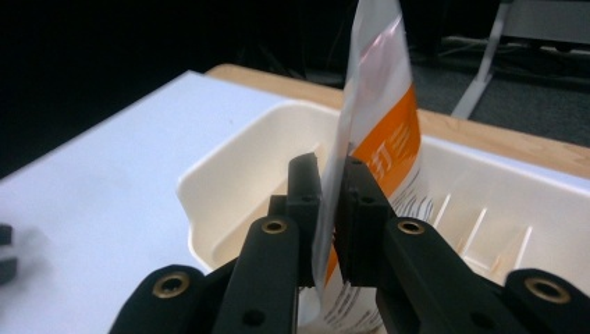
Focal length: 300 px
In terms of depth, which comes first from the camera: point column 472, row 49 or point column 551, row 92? point column 551, row 92
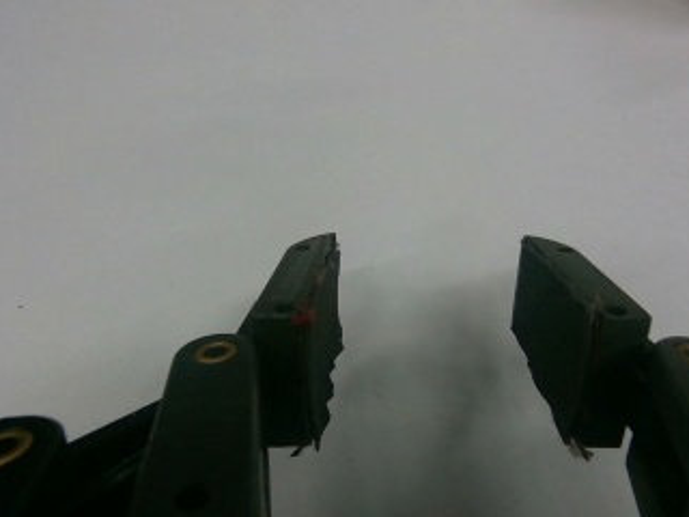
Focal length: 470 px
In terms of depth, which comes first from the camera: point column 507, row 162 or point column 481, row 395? point column 481, row 395
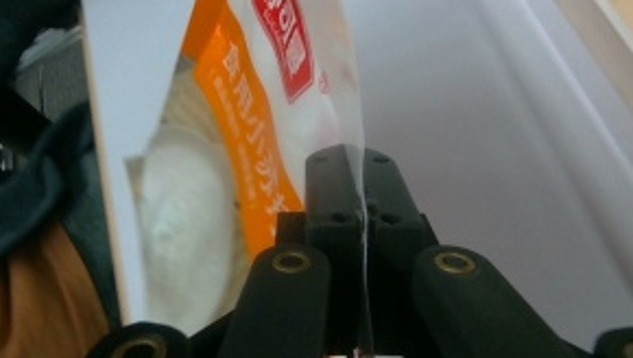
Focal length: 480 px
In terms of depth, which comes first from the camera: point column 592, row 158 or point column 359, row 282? point column 359, row 282
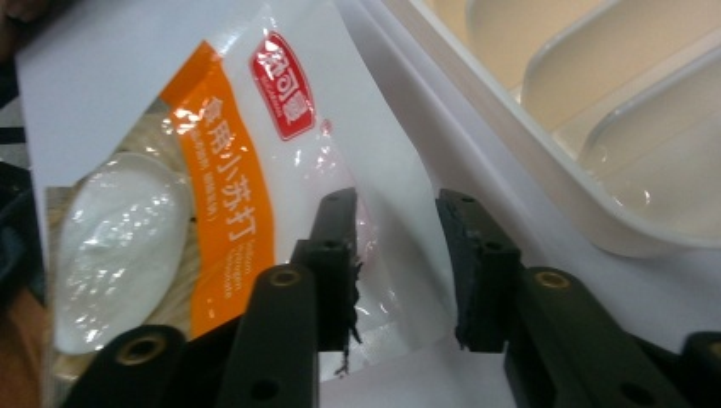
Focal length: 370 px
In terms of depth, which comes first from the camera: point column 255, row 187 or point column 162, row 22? point column 255, row 187
